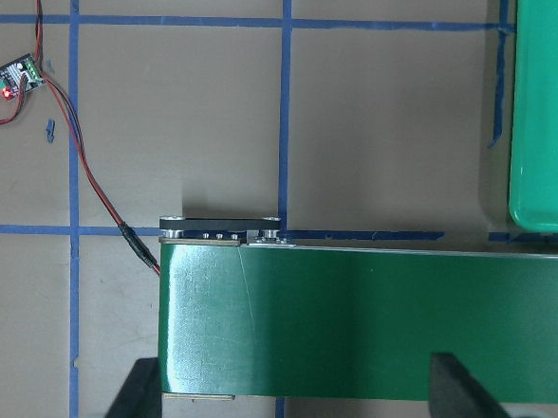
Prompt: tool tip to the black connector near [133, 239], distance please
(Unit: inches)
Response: roughly 14.8 in

